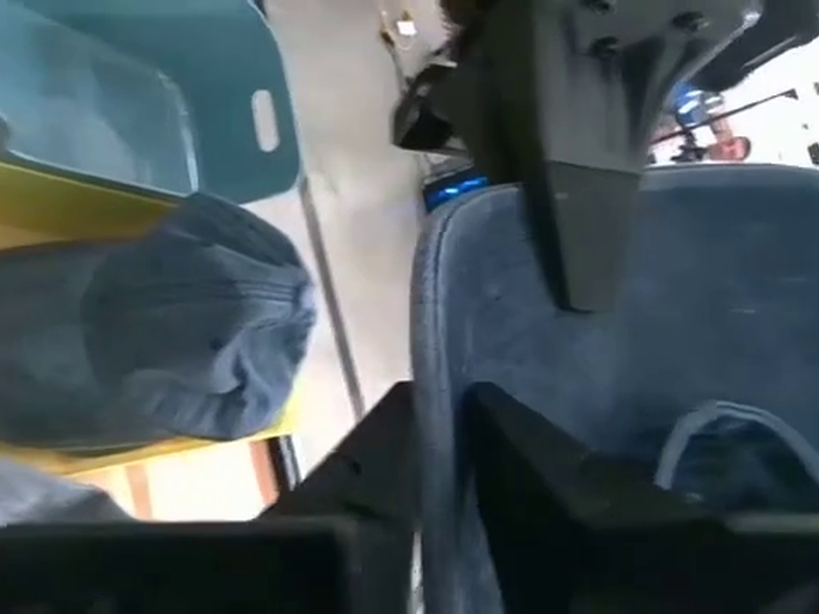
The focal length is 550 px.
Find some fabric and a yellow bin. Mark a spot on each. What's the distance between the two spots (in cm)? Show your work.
Fabric: pixel (133, 340), depth: about 33.9 cm
Yellow bin: pixel (0, 205), depth: about 35.2 cm
Gap across the image: about 12.7 cm
Depth gap = 35.2 - 33.9 = 1.3 cm
Straight-line distance = sqrt(gap across the image^2 + depth gap^2) = sqrt(12.7^2 + 1.3^2) = 12.8 cm
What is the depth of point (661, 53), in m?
0.129
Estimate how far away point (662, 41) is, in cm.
12.9
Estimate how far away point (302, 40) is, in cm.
253.3
